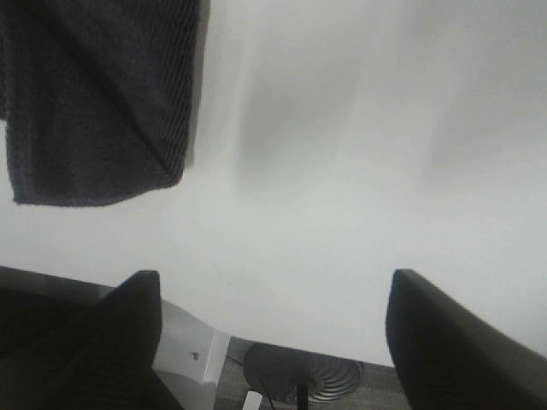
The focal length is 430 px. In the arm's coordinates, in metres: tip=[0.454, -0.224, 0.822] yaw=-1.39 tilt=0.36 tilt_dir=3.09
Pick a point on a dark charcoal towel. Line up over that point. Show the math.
Dark charcoal towel: at (96, 74)
Where the gripper would land: (287, 151)
Gap right in the image ~ -0.070 m
Gap up in the image ~ 0.031 m
Image right, in the arm's axes = (cos(yaw), sin(yaw)) = (cos(-1.39), sin(-1.39)) = (0.180, -0.984)
Image up, in the arm's axes = (-sin(yaw), cos(yaw)) = (0.984, 0.180)
Move = gap right * image right + gap up * image up = -0.070 * (0.180, -0.984) + 0.031 * (0.984, 0.180) = (0.018, 0.074) m
Target = tip + move = (0.454, -0.224) + (0.018, 0.074) = (0.472, -0.150) m
Length of the move = sqrt(0.018**2 + 0.074**2) = 0.076 m
Lined up before moving (within 0.02 m)? 0.076 >= 0.02, so no
